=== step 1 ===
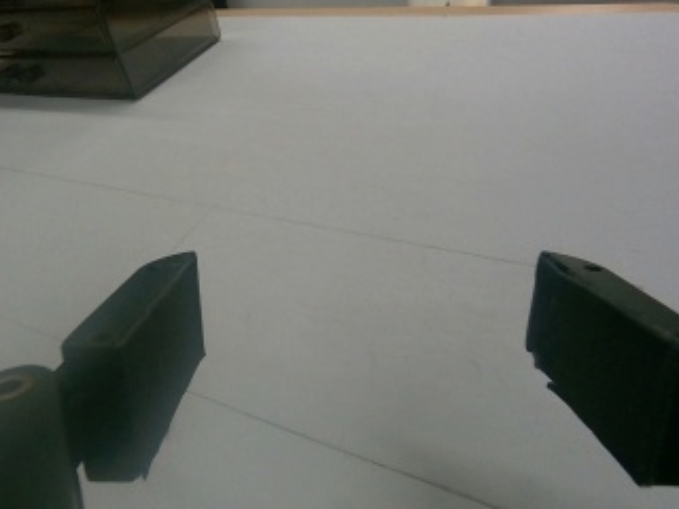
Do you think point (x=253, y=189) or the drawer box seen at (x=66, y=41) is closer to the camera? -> Point (x=253, y=189).
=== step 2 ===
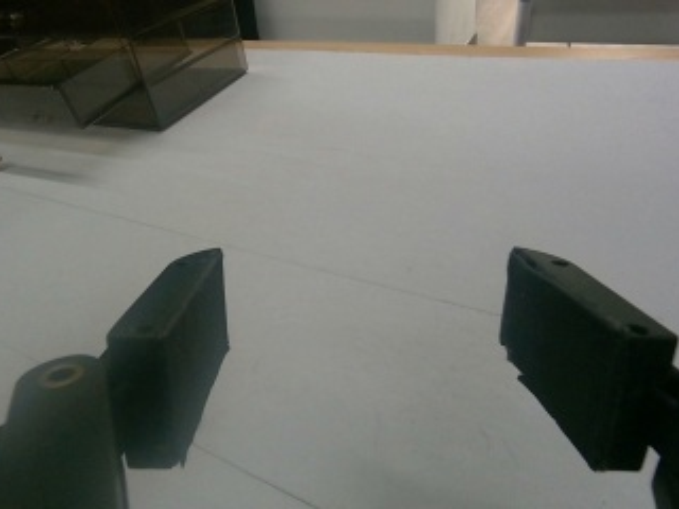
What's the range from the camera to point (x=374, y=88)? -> 377mm.
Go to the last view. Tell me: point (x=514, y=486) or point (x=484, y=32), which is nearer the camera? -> Point (x=514, y=486).
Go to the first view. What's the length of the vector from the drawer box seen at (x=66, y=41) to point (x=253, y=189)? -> 216mm.
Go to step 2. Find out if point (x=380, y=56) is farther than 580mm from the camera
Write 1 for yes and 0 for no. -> 0
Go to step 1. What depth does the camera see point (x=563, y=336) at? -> 89mm.
